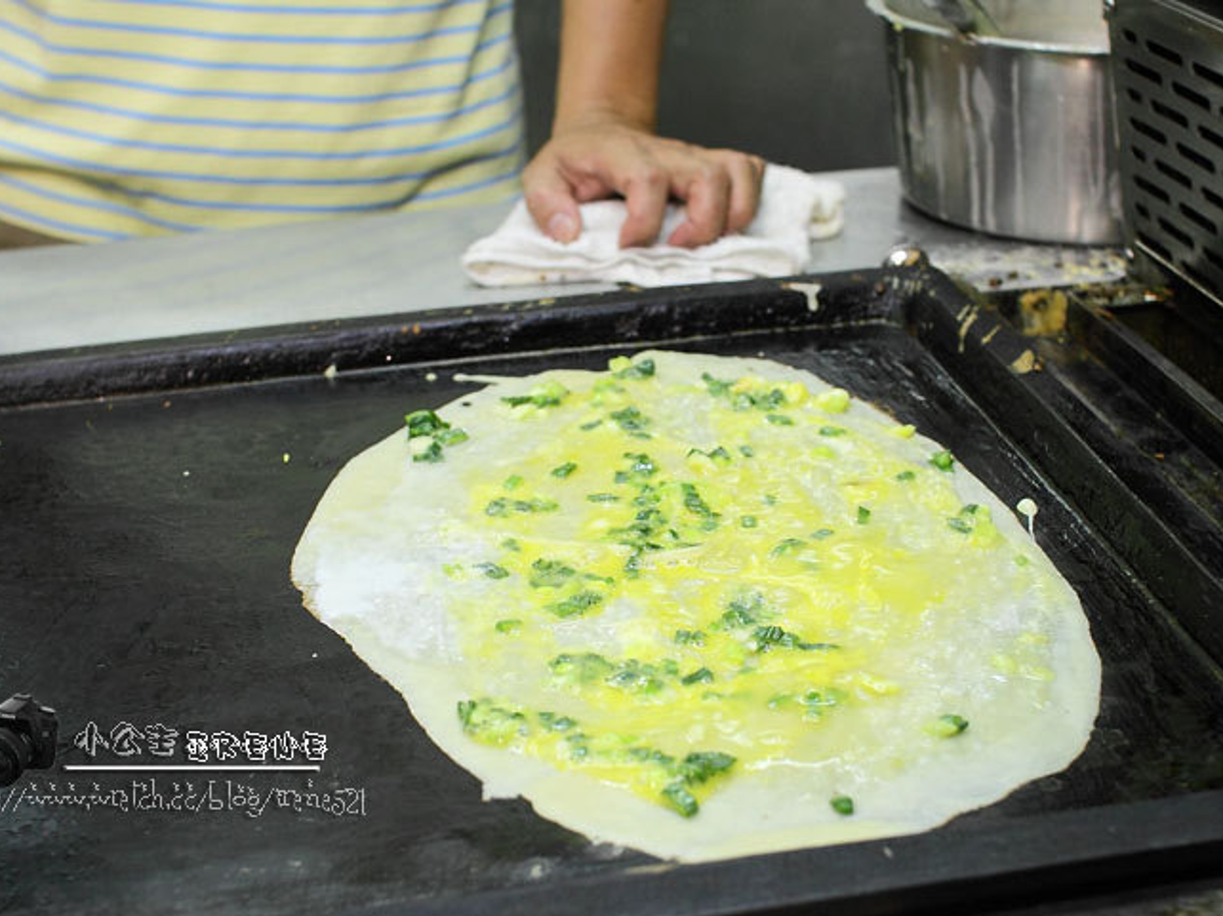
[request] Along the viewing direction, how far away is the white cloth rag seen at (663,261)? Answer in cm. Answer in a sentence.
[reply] In this image, the depth of the white cloth rag seen at (663,261) is roughly 93.3 cm.
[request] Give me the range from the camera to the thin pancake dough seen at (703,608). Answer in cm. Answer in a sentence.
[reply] Measured from the camera, the thin pancake dough seen at (703,608) is 73.9 cm away.
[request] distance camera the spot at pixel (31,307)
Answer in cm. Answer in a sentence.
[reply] The spot at pixel (31,307) has a depth from the camera of 93.3 cm.
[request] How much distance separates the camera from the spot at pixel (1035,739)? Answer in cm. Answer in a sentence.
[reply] The camera depth at the spot at pixel (1035,739) is 68.2 cm.
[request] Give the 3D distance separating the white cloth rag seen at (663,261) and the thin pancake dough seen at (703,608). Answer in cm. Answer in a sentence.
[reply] The distance from the white cloth rag seen at (663,261) to the thin pancake dough seen at (703,608) is 24.4 cm.
